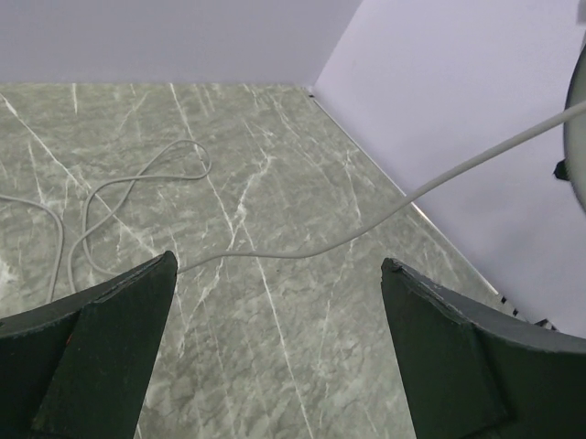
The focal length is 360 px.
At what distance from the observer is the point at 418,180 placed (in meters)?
0.77

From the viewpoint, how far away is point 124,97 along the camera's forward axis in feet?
1.71

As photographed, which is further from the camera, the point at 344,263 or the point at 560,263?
the point at 560,263

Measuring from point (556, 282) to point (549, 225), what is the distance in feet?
0.36

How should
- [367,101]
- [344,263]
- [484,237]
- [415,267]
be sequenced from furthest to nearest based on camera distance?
[367,101], [484,237], [415,267], [344,263]

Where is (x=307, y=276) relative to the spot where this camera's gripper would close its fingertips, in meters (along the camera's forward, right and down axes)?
(0.322, 0.026, 0.054)

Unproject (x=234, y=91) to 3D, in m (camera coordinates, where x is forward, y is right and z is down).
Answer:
(0.677, -0.108, -0.248)

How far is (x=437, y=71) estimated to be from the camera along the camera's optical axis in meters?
0.69

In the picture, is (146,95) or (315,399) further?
(146,95)

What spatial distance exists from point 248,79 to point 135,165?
1.180 feet

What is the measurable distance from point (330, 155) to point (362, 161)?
0.08 meters

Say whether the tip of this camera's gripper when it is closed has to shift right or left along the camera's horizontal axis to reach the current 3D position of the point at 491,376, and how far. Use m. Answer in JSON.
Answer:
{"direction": "right", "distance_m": 0.044}

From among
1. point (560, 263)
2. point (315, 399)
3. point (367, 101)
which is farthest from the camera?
point (367, 101)

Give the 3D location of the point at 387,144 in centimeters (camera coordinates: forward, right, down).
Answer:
(79.7, 21.4, -17.1)

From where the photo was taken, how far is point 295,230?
1.694ft

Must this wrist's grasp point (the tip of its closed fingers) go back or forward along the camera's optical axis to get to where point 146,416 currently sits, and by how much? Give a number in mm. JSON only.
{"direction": "forward", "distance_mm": 143}

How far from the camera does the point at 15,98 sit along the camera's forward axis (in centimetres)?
43.0

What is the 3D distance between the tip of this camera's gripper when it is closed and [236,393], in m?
0.24

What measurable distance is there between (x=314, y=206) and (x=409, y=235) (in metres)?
0.20

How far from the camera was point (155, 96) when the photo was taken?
55.5 cm

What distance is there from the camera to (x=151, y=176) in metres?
0.45

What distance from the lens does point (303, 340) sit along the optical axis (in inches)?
16.04

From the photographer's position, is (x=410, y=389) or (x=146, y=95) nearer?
(x=410, y=389)

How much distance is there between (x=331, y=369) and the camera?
40.1 centimetres

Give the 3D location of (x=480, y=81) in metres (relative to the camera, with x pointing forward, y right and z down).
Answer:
(0.643, 0.341, -0.254)

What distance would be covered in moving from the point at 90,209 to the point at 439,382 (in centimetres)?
39.3

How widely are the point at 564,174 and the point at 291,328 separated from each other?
309mm
